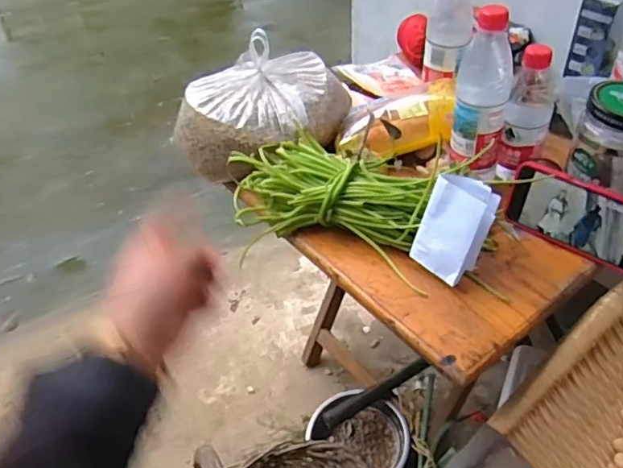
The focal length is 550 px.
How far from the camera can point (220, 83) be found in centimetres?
75.8

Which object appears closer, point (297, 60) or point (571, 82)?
point (571, 82)

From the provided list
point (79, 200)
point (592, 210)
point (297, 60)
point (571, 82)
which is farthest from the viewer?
point (79, 200)

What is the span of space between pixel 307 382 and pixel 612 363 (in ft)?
2.176

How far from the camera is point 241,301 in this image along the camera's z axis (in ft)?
4.315

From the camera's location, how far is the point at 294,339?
1.225 meters

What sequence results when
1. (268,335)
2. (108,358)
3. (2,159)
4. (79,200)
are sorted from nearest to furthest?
(108,358) < (268,335) < (79,200) < (2,159)

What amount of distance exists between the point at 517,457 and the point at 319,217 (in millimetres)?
339

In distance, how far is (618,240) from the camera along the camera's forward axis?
0.576 meters

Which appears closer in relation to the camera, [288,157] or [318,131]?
[288,157]

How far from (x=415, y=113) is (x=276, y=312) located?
0.677 metres

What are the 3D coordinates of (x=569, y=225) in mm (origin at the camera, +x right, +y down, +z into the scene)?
(300, -9, 608)

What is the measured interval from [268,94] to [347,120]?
11.9 cm

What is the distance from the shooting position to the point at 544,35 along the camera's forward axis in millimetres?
934

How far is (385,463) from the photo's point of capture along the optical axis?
37.61 inches

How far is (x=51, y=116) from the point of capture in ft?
7.382

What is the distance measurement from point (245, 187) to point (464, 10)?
0.385 meters

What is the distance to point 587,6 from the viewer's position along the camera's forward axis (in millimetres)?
674

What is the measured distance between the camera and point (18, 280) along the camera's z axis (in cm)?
148.7

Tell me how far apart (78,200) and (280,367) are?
985 millimetres

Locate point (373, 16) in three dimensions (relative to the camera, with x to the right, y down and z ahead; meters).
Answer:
(0.143, -0.485, 1.235)

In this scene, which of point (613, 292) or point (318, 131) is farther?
point (318, 131)

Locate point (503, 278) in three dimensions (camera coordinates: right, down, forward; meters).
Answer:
(0.215, 0.050, 0.589)
